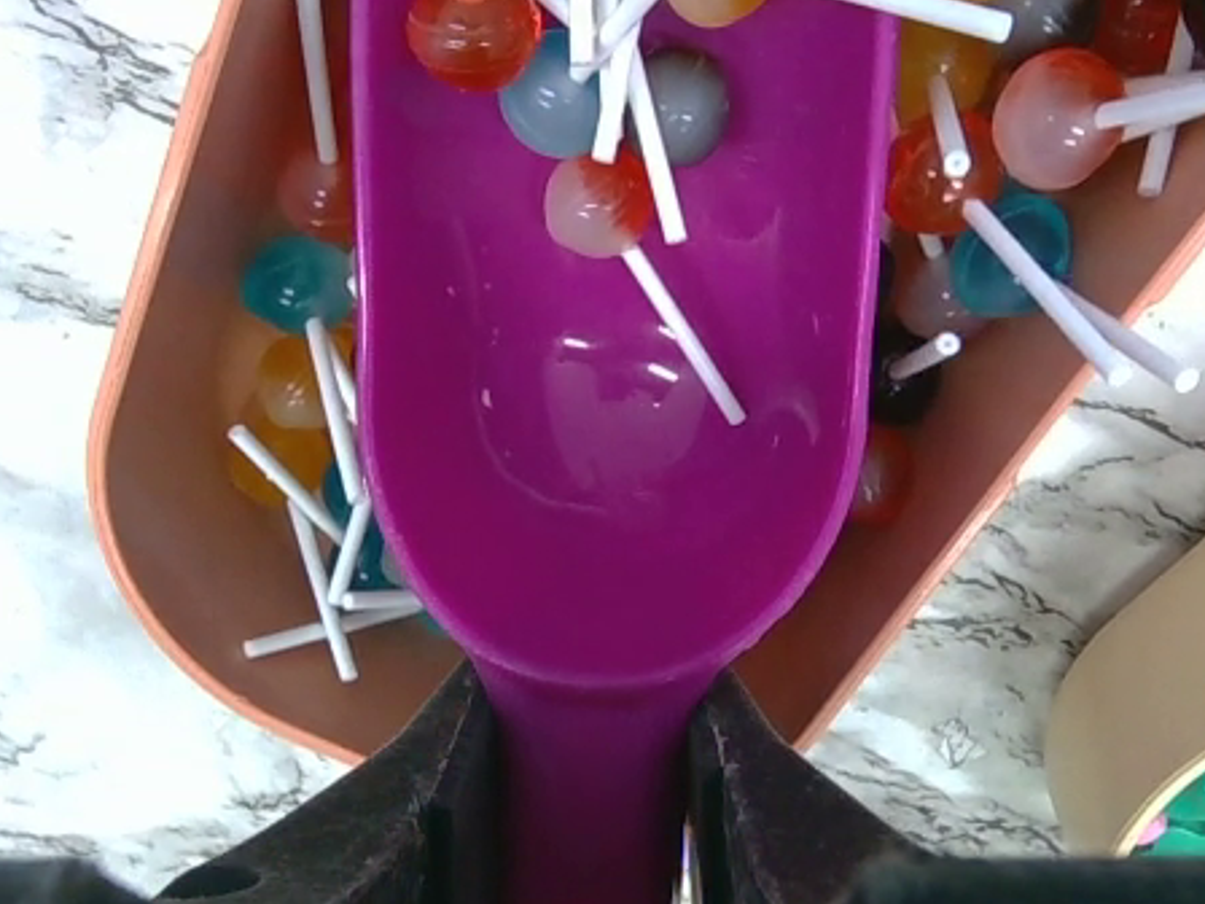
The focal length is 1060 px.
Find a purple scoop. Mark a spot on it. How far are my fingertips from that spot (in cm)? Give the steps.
Where the fingertips would meet: pixel (609, 678), depth ≈ 14.9 cm
Purple scoop: pixel (603, 539), depth ≈ 13.6 cm
Ahead = object depth − fingertip depth = 13.6 − 14.9 = -1.3 cm
Right of the fingertips ≈ 0.0 cm
Down from the fingertips ≈ -2.0 cm
Distance = √(ahead² + right² + down²) = √((-1.3)² + 0.0² + (-2.0)²) = 2.4 cm
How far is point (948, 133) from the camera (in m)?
0.126
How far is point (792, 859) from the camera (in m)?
0.079
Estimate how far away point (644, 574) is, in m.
0.132
